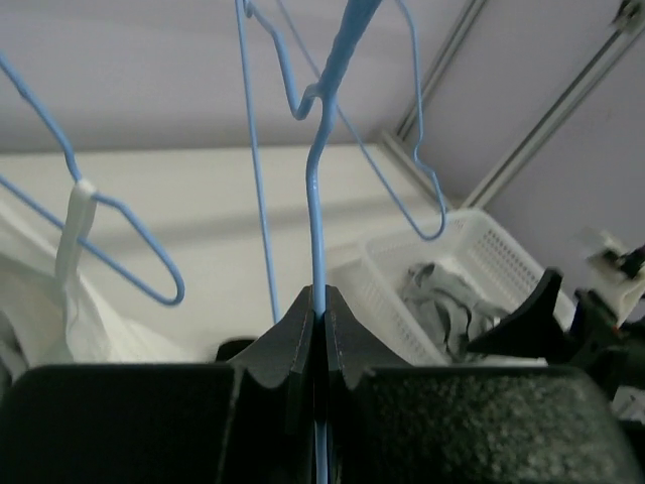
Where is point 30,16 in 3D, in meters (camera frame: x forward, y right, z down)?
(0.511, -0.383, -0.301)

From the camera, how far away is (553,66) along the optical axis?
0.745 meters

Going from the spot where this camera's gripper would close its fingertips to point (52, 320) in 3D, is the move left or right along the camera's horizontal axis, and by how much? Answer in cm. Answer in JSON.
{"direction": "left", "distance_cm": 19.9}

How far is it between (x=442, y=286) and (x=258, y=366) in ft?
1.911

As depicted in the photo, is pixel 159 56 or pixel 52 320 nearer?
pixel 52 320

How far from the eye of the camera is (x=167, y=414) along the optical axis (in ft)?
0.103

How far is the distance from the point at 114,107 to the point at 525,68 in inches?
30.48

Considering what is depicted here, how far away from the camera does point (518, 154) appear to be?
29.35 inches

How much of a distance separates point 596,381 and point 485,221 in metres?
0.497

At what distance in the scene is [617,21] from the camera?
581mm

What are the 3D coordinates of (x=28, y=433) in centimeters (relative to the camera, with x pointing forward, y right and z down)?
(3.1, -2.3, 1.4)

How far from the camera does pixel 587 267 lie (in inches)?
29.19

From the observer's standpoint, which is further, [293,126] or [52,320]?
[293,126]

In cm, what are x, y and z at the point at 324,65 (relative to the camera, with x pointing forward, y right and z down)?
(78.9, -0.1, -36.7)

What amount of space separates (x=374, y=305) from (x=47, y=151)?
586 mm

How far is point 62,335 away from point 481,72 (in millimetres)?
906

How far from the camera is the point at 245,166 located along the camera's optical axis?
772 mm

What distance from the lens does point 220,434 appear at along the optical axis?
0.034 meters

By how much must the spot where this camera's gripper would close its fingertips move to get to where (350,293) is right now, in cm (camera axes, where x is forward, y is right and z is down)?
(50.5, 4.4, 5.8)

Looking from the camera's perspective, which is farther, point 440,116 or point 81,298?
point 440,116

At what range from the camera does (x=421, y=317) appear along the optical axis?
0.608 metres

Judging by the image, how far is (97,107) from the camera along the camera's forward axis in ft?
2.082

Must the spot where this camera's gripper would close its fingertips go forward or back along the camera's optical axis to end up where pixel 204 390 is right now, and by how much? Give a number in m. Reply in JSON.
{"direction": "back", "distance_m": 0.117}

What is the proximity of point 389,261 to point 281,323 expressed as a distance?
58.7cm

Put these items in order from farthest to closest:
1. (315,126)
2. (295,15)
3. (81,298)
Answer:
(315,126) > (295,15) > (81,298)

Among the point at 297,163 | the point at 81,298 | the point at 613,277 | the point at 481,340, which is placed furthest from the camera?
the point at 297,163

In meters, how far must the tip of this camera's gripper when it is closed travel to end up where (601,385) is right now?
0.272
